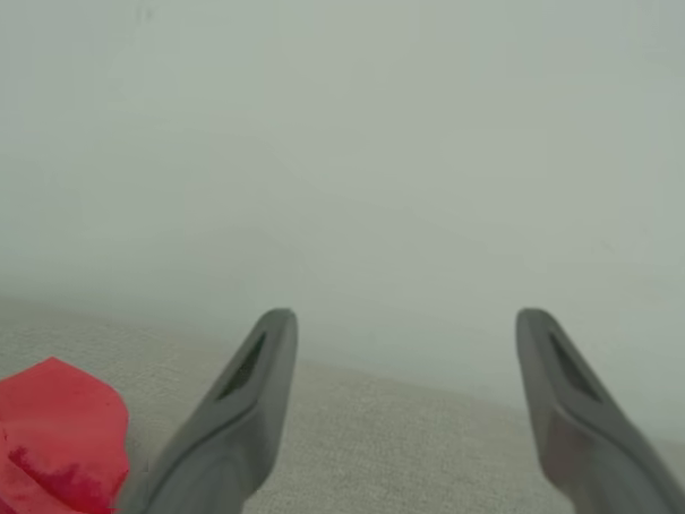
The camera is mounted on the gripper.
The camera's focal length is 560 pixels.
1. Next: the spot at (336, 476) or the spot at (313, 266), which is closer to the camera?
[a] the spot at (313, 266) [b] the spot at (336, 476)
b
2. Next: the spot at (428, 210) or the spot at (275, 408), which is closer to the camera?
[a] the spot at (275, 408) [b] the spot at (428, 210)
a
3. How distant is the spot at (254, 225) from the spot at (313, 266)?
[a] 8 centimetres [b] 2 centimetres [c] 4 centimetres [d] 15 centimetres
a
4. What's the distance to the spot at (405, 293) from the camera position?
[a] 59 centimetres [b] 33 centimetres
a
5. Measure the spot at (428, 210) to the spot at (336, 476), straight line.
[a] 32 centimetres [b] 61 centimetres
a
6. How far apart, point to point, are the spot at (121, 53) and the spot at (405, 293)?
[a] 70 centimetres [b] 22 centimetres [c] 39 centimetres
c
